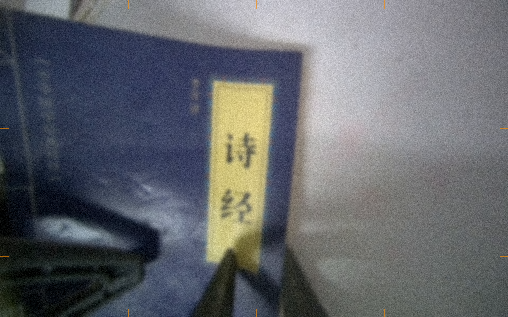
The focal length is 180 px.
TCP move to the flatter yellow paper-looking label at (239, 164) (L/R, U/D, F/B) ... Left: 0.8 centimeters, up: 4.5 centimeters and forward: 1.6 centimeters.
